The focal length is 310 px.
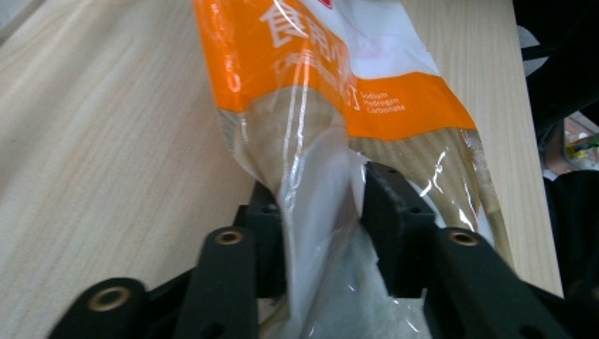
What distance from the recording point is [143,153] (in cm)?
11.4

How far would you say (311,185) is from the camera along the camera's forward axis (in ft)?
0.267

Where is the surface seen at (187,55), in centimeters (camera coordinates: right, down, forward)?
(-5.1, -5.1, 13.8)

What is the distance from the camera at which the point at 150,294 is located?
0.061m

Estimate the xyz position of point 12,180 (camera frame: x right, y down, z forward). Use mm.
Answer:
(-93, 3, 98)

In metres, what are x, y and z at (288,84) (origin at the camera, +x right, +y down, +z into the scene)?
(-0.003, -0.024, 0.086)

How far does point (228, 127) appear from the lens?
3.45 inches

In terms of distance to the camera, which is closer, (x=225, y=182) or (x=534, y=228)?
(x=225, y=182)

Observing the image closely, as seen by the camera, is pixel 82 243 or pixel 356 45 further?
pixel 356 45

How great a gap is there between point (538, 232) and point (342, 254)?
0.429 ft

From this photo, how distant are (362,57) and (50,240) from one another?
149 mm

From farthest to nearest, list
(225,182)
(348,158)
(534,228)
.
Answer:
(534,228)
(225,182)
(348,158)

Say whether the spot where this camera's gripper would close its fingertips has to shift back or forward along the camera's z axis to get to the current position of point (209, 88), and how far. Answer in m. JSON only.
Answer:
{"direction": "forward", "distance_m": 0.021}

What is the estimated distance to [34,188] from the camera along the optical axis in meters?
0.099

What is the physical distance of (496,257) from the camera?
6.2 cm

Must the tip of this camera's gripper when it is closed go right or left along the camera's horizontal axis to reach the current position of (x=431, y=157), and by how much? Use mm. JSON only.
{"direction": "right", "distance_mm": 41}

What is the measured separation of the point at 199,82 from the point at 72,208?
69 millimetres

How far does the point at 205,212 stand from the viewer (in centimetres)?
11.3

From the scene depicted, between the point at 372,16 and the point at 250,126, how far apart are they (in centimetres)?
13.1

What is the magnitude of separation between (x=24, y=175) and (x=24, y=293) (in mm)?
37

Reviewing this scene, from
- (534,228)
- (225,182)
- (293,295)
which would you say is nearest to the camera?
(293,295)

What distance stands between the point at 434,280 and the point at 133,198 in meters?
0.098

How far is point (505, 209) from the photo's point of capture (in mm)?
160

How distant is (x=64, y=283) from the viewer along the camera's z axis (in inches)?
3.61

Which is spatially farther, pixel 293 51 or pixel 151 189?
pixel 151 189

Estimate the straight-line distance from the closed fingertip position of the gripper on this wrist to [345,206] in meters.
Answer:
0.023

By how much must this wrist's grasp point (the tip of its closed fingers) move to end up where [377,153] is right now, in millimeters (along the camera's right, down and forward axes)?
(20, -14, 1)
